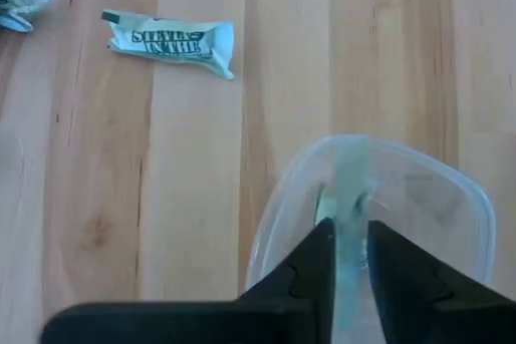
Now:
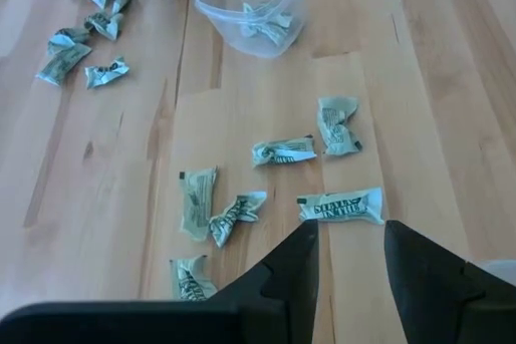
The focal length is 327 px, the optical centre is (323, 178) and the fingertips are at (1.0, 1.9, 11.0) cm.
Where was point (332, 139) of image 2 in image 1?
out of view
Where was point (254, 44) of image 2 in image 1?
out of view
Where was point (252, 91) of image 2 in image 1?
out of view
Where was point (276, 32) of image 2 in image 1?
out of view
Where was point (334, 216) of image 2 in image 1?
[163, 53]
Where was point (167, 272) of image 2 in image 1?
out of view
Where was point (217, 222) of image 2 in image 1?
out of view
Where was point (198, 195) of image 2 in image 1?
out of view
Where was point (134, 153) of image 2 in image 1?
out of view
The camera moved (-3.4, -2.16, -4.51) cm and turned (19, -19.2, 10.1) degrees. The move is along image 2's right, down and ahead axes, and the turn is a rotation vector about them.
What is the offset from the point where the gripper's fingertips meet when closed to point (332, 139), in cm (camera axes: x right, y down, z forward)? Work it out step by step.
Same point in image 1: out of view, so can't triangulate
Depth ≈ 25.5 cm
Right of the camera = (x − centre x) × depth / focal length = (332 − 323) × 25.5 / 327 = 0.7 cm
Down from the camera = (y − centre y) × depth / focal length = (139 − 178) × 25.5 / 327 = -3.0 cm
From the fingertips = (right, down, depth) − fingertips = (0.7, -3.0, 25.5) − (1.0, 1.9, 11.0) = (-0.3, -4.9, 14.5) cm
Would the fingertips close on that exact spot? no
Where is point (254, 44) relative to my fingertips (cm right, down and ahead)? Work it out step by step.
Same point in image 1: out of view, so can't triangulate
Depth ≈ 31.3 cm
Right of the camera = (x − centre x) × depth / focal length = (254 − 323) × 31.3 / 327 = -6.6 cm
Down from the camera = (y − centre y) × depth / focal length = (44 − 178) × 31.3 / 327 = -12.8 cm
From the fingertips = (right, down, depth) − fingertips = (-6.6, -12.8, 31.3) − (1.0, 1.9, 11.0) = (-7.6, -14.7, 20.3) cm
Would the fingertips close on that exact spot? no
